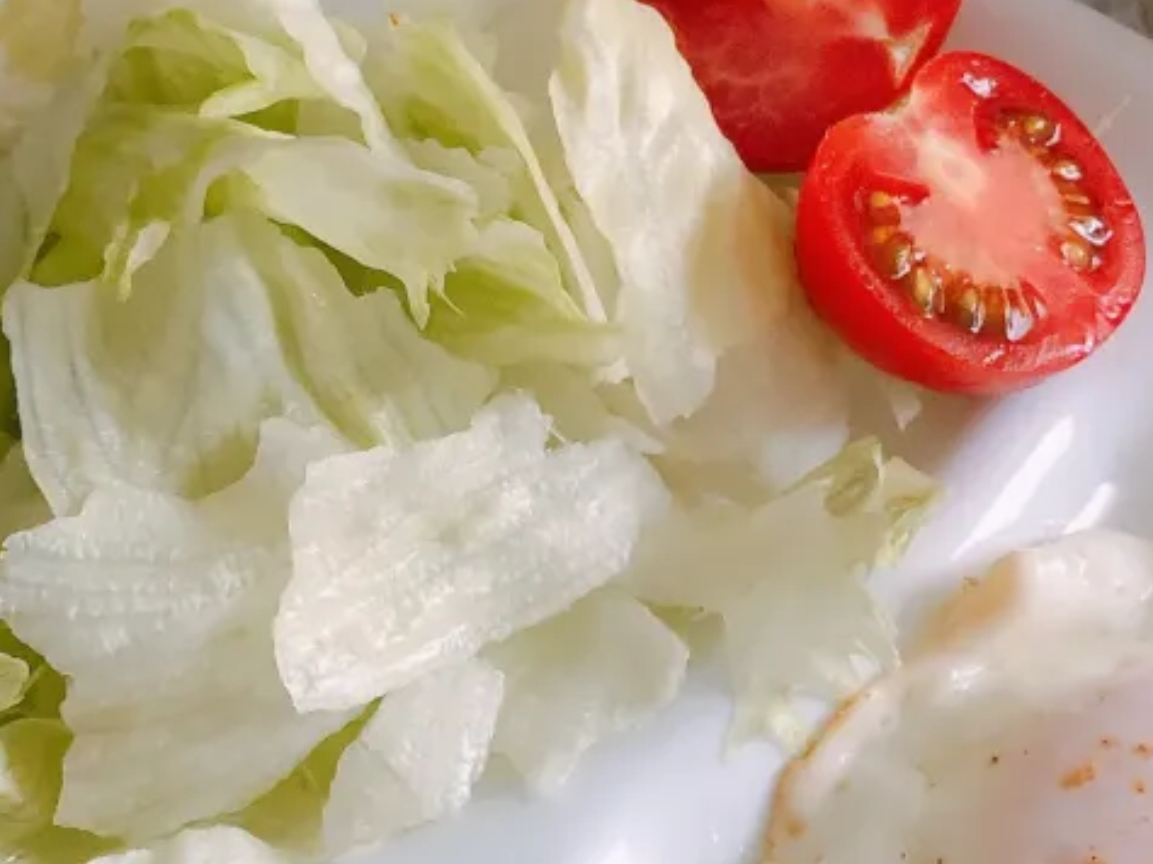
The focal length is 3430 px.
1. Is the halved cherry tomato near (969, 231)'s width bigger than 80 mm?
No.
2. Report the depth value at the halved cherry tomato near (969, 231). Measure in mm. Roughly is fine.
395 mm.
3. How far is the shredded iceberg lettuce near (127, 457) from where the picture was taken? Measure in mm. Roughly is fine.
381 mm.
